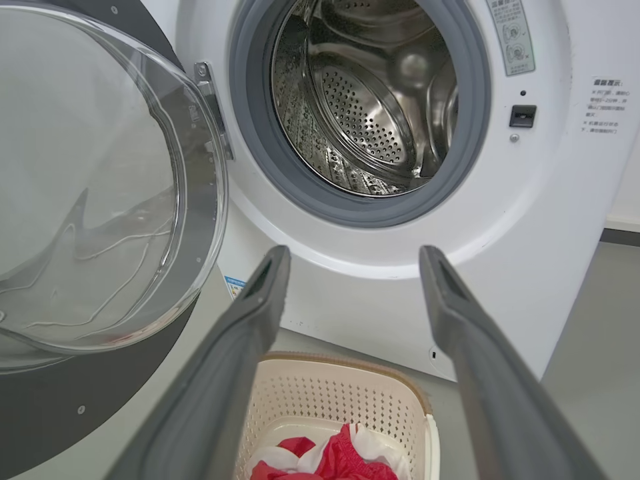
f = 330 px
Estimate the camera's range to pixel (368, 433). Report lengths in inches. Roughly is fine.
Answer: 20 in.
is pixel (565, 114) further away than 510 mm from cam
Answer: nope
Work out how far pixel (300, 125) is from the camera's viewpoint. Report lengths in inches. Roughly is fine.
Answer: I'd say 30 in.
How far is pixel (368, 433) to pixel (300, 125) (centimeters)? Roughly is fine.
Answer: Just about 63 cm.
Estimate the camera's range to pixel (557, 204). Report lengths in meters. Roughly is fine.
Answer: Roughly 0.32 m from the viewpoint.
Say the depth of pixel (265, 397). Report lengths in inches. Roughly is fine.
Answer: Its depth is about 21 in.
